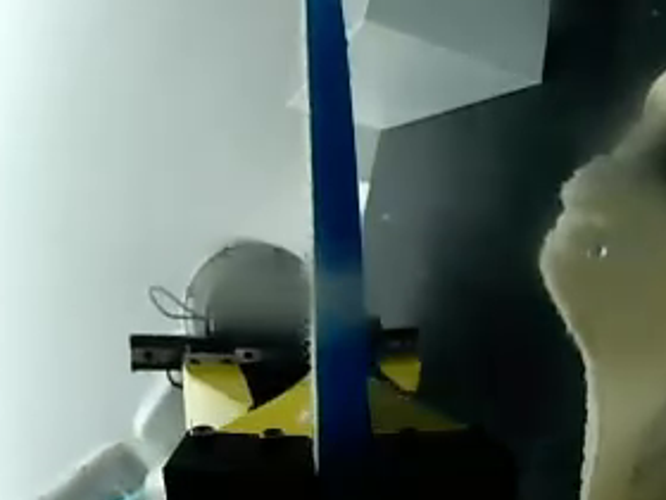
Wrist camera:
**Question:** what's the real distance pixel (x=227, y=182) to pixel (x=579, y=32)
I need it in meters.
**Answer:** ~1.329 meters.

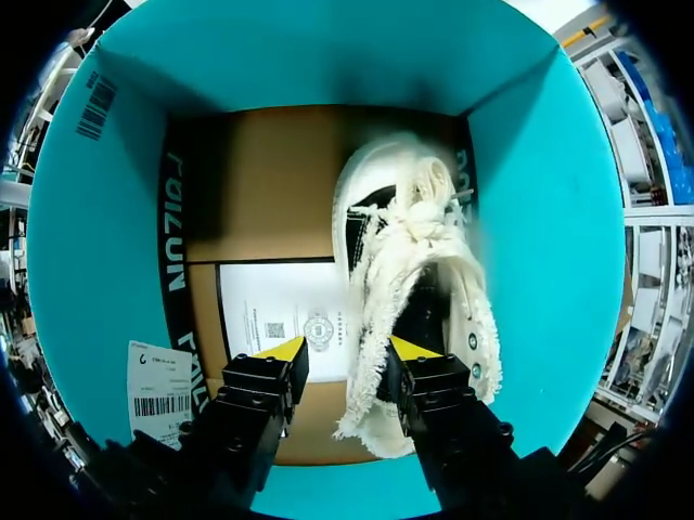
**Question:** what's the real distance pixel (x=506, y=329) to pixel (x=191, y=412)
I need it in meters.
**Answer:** ~0.266 meters.

